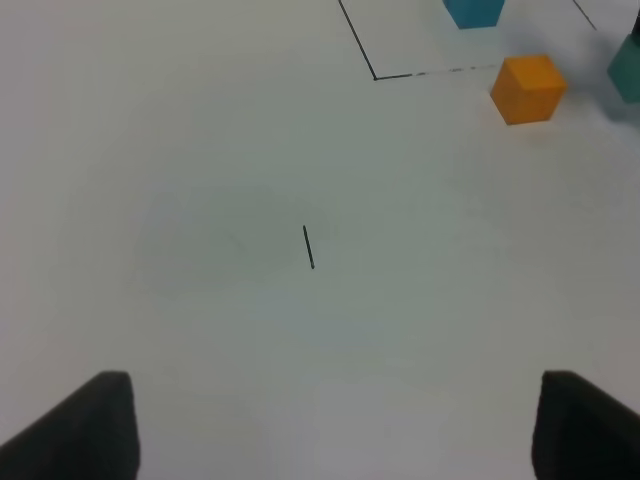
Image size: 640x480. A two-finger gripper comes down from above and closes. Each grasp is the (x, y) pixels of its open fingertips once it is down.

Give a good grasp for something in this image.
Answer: [[484, 102], [568, 102]]

